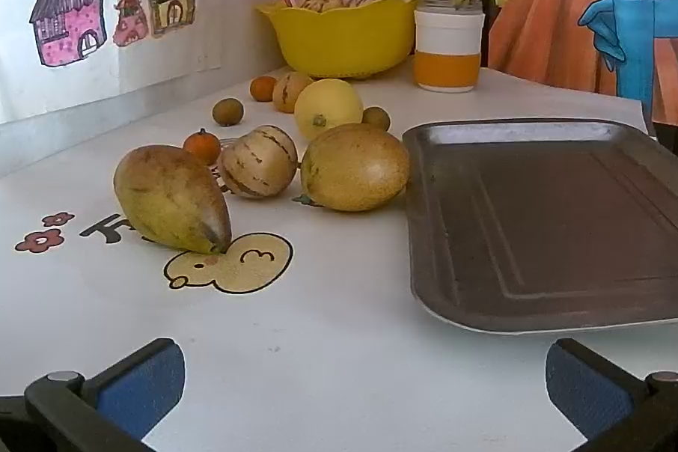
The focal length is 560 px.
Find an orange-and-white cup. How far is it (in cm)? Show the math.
Pixel: (447, 59)
Endpoints: (416, 43), (481, 46)
Span in the image = √((481 − 416)² + (46 − 43)²) = 65 px
Physical span ≈ 7.5 cm
Depth = focal length × physical span ÷ span in the image = 560 × 7.5 ÷ 65 = 64.6 cm
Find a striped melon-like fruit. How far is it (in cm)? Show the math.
Pixel: (256, 168)
Endpoints: (242, 137), (279, 193)
Span in the image = √((279 − 242)² + (193 − 137)²) = 67 px
Physical span ≈ 4.1 cm
Depth = focal length × physical span ÷ span in the image = 560 × 4.1 ÷ 67 = 34.3 cm
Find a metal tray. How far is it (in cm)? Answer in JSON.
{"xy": [539, 224], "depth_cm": 31.8}
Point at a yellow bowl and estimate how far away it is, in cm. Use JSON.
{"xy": [343, 43], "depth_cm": 62.3}
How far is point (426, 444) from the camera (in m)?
0.174
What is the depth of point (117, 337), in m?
0.219
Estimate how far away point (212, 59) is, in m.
0.624
